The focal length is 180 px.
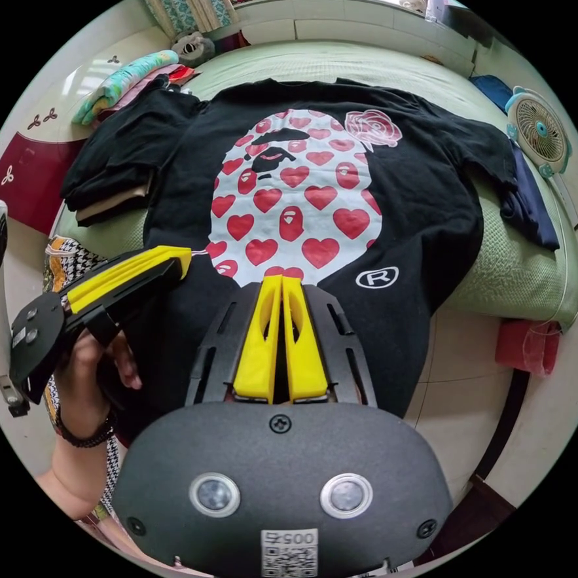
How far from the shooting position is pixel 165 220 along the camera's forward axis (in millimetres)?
303

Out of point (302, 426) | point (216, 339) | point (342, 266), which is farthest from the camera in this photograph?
point (342, 266)

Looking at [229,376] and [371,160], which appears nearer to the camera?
[229,376]

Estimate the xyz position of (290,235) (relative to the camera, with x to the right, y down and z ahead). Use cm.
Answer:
(0.2, -7.5, 24.7)

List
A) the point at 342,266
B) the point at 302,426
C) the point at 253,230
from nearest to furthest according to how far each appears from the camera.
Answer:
the point at 302,426, the point at 342,266, the point at 253,230

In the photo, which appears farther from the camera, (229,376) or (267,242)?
(267,242)

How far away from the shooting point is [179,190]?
0.300 meters

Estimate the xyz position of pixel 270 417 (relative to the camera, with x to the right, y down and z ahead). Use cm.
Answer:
(-0.6, 3.9, 4.7)

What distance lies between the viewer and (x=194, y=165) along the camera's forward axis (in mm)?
299

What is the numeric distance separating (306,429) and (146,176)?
487 millimetres

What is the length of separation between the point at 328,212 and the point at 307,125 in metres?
0.224

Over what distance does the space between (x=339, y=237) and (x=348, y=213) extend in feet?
0.125

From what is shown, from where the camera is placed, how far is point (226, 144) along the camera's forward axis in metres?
0.298

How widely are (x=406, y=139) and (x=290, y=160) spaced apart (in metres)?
0.233

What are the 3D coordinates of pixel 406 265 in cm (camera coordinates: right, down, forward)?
(12.7, -2.5, 17.3)

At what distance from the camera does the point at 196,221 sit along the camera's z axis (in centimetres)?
28.8

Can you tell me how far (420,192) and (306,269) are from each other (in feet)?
0.694

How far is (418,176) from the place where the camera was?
0.213 m

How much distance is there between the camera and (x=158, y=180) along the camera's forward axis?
298 millimetres

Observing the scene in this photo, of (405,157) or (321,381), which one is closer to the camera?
(321,381)

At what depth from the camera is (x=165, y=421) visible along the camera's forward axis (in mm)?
41

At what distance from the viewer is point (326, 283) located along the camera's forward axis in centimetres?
20.9

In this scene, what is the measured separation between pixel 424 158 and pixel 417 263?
0.747 feet
